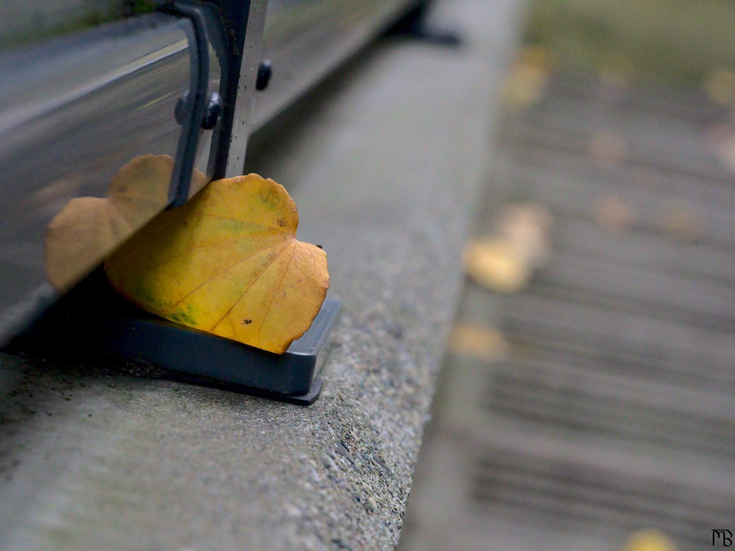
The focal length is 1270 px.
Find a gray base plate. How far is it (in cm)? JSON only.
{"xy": [189, 344], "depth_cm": 37.7}
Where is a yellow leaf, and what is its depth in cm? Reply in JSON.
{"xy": [227, 265], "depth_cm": 37.6}
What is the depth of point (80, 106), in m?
0.304
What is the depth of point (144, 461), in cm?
32.6
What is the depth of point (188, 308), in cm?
37.5
